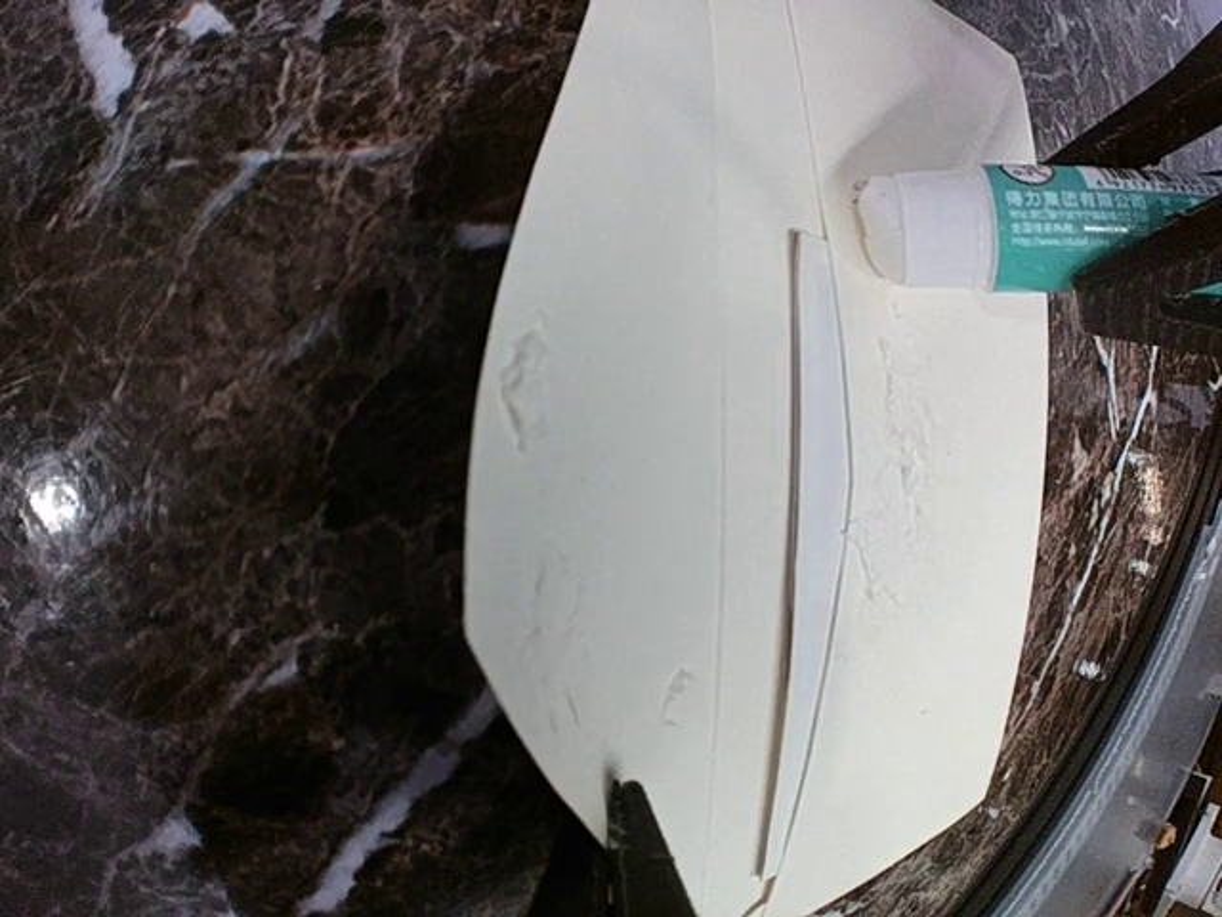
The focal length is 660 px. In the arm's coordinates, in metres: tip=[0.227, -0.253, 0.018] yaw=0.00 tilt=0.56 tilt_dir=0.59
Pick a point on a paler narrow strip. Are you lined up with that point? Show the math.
Paler narrow strip: at (821, 554)
Spot straight below the gripper: (594, 791)
Offset right in the image: about 0.045 m
Offset up in the image: about 0.034 m
Image right, in the arm's axes = (cos(yaw), sin(yaw)) = (cos(0.00), sin(0.00)) = (1.000, 0.000)
Image up, in the arm's axes = (-sin(yaw), cos(yaw)) = (0.000, 1.000)
Move = offset right * image right + offset up * image up = 0.045 * (1.000, 0.000) + 0.034 * (0.000, 1.000) = (0.045, 0.034) m
New position = tip + move = (0.227, -0.253) + (0.045, 0.034) = (0.272, -0.219) m
Distance to move = sqrt(0.045^2 + 0.034^2) = 0.056 m
Lined up (within 0.02 m)? 0.056 >= 0.02, so no
